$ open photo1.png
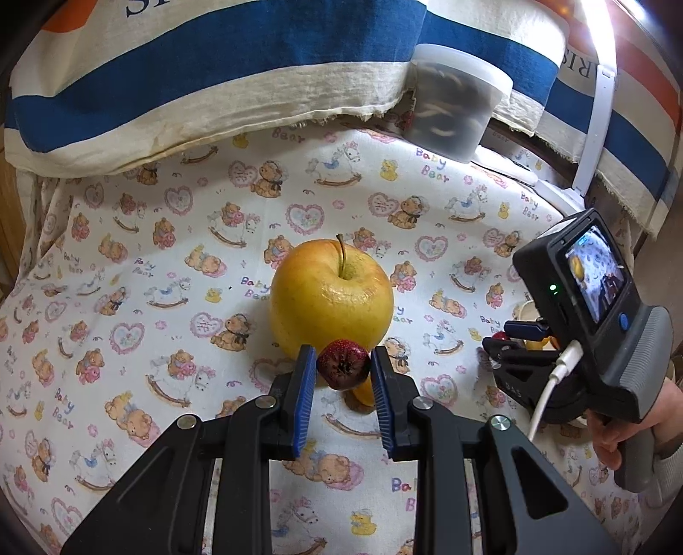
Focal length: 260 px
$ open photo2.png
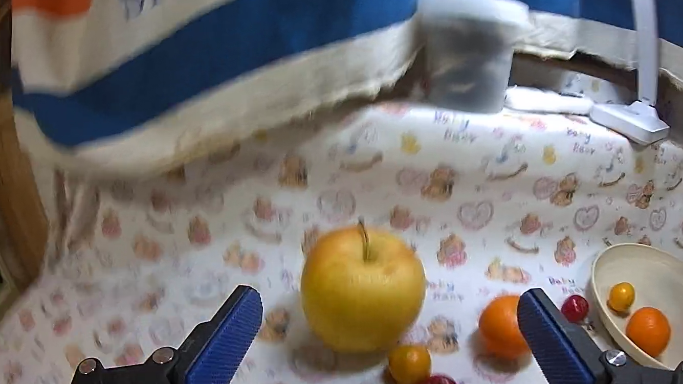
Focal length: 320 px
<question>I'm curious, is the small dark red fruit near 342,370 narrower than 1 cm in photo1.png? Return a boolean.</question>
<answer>False</answer>
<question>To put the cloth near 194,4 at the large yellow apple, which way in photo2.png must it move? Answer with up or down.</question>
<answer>down</answer>
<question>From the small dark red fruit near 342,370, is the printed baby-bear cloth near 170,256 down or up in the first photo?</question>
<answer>up</answer>
